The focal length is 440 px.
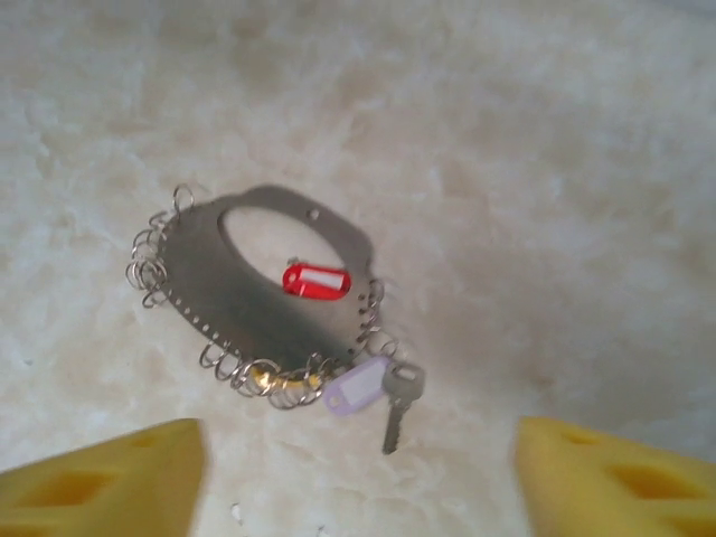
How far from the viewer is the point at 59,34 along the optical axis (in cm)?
43.5

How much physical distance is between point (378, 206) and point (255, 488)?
0.657 feet

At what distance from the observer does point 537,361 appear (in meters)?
0.267

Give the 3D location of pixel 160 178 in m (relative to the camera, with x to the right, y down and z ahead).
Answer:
(-0.158, -0.076, 0.350)

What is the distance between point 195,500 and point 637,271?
293 millimetres

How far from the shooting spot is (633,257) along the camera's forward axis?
288 millimetres

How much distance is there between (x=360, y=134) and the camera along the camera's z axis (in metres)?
0.349

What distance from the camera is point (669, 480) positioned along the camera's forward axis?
2.71 inches

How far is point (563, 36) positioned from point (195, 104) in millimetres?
321

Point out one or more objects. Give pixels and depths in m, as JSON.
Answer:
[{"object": "pale lilac tag", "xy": [356, 389], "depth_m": 0.268}, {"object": "silver key", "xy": [398, 399], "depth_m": 0.265}]

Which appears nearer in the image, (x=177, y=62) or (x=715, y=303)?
(x=715, y=303)

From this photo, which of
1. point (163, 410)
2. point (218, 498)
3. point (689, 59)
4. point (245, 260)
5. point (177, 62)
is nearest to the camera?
point (218, 498)

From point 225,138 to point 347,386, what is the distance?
22.7 cm

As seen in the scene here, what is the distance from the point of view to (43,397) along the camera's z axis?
11.27 inches

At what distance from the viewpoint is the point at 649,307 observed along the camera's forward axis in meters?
0.274

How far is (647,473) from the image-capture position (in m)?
0.071

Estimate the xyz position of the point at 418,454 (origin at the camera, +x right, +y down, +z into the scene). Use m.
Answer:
(0.035, 0.104, 0.252)

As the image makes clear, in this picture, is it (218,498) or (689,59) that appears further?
(689,59)
